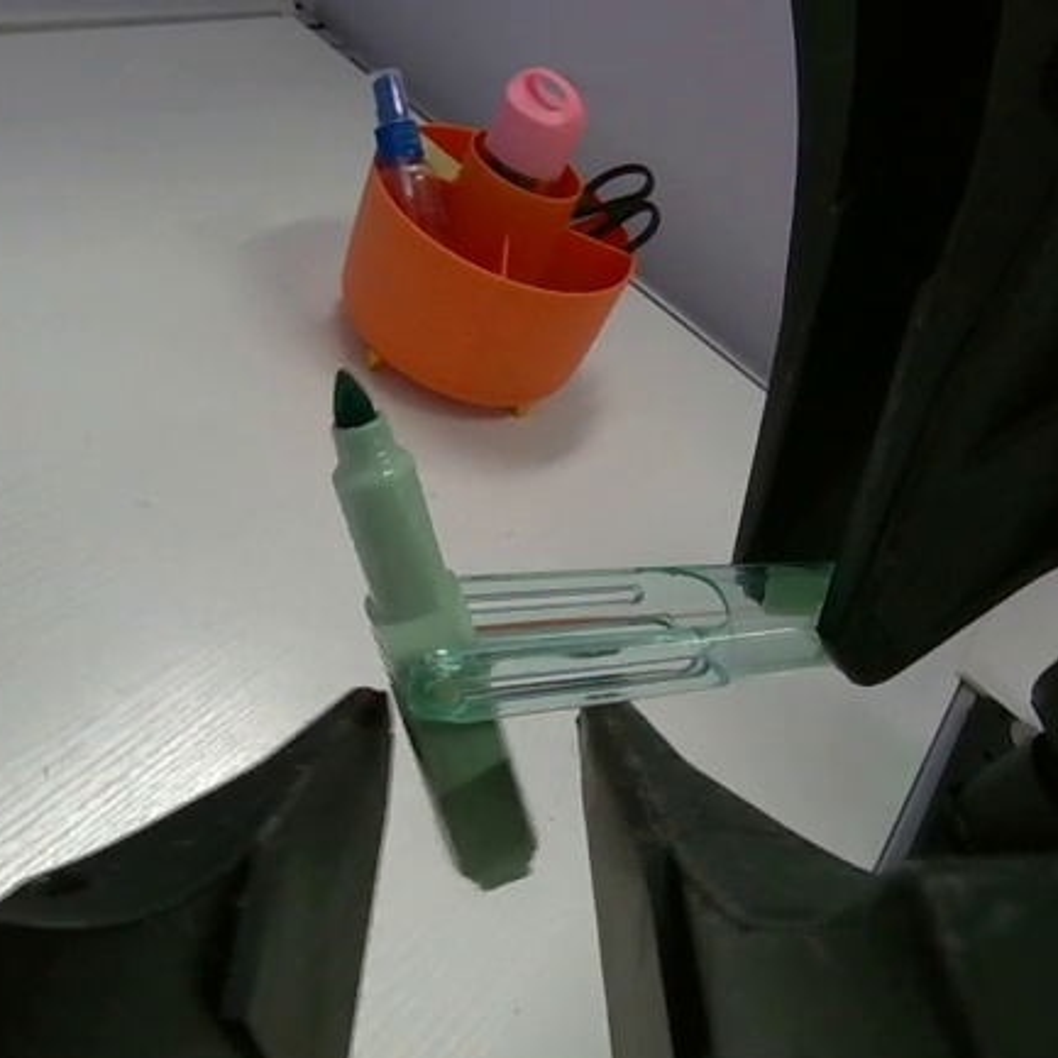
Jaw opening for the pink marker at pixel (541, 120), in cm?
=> ~3.9cm
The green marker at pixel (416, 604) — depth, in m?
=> ~0.123m
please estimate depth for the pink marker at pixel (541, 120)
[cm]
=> ~44.8cm
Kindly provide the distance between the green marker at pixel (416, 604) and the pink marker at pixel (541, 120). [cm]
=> ~39.7cm
